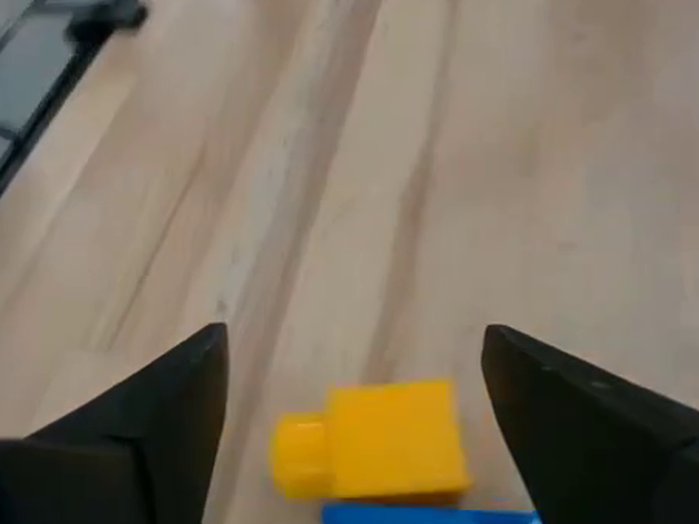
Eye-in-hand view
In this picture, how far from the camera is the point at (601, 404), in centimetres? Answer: ~7.2 centimeters.
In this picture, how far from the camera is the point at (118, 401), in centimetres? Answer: ~6.9 centimeters.
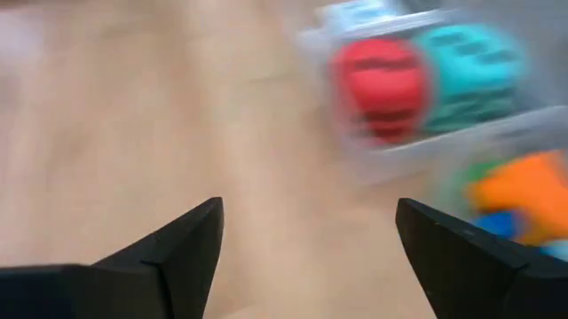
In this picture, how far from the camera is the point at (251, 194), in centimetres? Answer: ~28.4 centimeters.
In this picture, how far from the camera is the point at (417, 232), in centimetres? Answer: ~9.2 centimeters.
